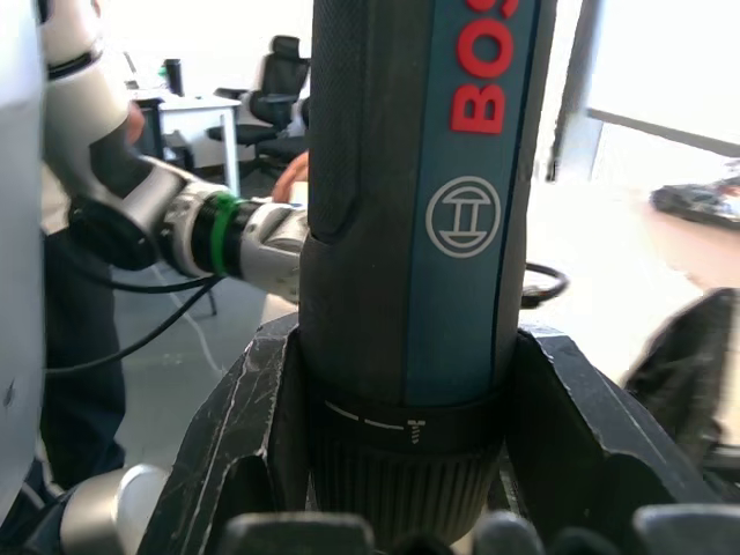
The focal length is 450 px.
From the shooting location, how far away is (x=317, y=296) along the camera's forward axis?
2.87 inches

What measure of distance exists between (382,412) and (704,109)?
3.769ft

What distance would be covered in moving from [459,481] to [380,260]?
0.141ft

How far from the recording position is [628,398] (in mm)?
64

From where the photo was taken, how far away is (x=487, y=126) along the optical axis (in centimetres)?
6.2

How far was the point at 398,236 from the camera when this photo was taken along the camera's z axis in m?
0.064

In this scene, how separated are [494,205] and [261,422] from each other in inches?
1.74

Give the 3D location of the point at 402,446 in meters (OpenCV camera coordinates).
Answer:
(0.005, 0.028, 0.074)

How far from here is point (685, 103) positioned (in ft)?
3.176

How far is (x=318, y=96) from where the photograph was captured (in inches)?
2.63

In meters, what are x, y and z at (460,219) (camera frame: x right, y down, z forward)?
(0.012, -0.008, 0.064)

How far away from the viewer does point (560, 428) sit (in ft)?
0.215

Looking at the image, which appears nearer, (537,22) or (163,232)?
(537,22)

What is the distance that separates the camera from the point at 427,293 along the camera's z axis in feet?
0.217

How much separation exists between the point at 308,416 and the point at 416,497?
0.024 metres

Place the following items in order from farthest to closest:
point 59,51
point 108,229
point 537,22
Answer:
point 108,229, point 59,51, point 537,22

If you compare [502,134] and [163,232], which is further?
[163,232]

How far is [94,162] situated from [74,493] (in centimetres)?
23.7

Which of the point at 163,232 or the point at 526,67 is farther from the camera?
the point at 163,232

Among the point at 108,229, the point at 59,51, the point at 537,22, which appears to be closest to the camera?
the point at 537,22

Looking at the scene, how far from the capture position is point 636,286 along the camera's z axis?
0.419 meters

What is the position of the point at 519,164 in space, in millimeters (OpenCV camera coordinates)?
(21, -16, 65)

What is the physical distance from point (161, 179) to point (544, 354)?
0.955 ft
